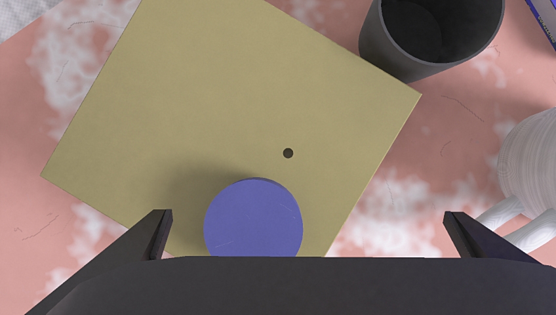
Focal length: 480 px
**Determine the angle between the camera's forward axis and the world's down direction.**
1 degree

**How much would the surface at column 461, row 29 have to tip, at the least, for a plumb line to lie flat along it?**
2 degrees

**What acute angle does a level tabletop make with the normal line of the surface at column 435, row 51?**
89 degrees

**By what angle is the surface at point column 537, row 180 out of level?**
85 degrees

